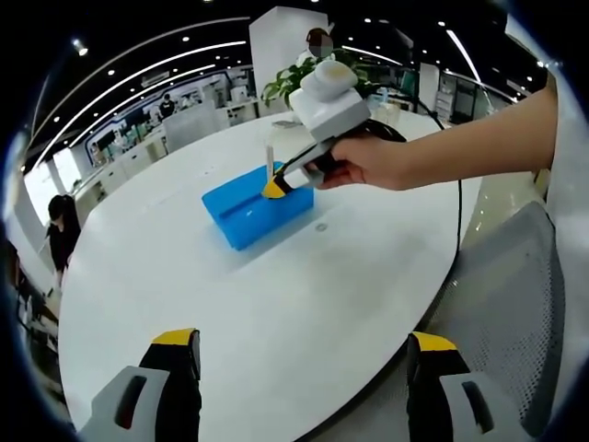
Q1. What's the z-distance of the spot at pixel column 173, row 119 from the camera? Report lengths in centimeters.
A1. 103 cm

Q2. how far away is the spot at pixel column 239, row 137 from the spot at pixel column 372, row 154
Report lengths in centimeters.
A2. 74 cm

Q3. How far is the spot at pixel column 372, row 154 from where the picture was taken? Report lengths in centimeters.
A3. 17 cm

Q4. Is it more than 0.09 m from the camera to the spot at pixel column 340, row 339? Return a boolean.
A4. true

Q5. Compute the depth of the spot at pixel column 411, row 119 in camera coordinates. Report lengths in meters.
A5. 0.94 m

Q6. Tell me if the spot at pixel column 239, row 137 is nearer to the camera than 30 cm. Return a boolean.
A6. false

